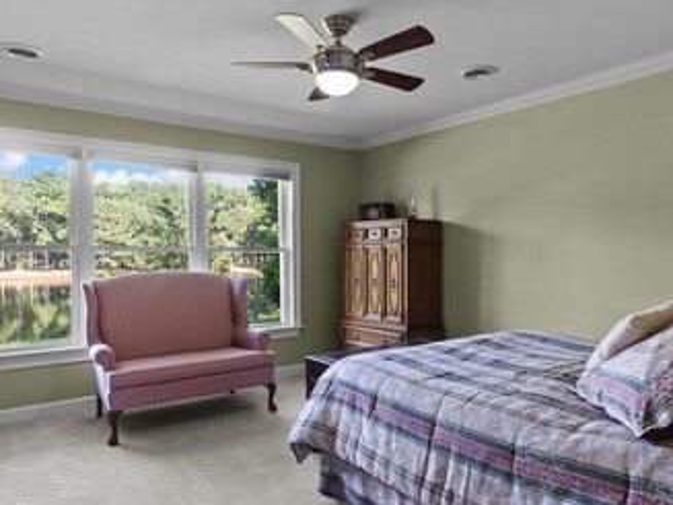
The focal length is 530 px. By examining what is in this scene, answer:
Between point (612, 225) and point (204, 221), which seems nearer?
point (612, 225)

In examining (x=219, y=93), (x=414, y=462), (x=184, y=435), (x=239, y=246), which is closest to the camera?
(x=414, y=462)

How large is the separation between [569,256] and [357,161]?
8.91ft

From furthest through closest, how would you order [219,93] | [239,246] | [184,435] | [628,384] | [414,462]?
[239,246] > [219,93] > [184,435] > [414,462] > [628,384]

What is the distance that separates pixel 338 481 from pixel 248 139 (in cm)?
353

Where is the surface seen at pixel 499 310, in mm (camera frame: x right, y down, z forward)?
(1425, 507, 4623)

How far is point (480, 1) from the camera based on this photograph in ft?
9.16

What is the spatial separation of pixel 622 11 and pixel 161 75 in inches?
120

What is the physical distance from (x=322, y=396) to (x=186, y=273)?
7.76 feet

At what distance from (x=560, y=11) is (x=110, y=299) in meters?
3.65

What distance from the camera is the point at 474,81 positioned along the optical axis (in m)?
4.01

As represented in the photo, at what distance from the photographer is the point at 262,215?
5.43 metres

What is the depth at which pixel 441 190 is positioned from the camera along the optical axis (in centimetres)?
510

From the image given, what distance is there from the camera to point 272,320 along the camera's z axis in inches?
216

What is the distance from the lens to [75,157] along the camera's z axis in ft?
14.2

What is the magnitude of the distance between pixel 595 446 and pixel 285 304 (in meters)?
4.21

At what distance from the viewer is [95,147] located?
14.4ft

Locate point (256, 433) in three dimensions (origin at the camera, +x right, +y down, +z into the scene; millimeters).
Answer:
(-559, 1271, 3725)

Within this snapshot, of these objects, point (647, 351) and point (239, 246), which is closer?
point (647, 351)

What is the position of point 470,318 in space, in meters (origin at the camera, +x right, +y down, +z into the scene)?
(1.24, 0.61, 4.87)

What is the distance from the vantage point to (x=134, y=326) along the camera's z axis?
4212 mm

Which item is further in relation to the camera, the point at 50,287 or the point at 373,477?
the point at 50,287

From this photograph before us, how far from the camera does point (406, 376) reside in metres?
2.33
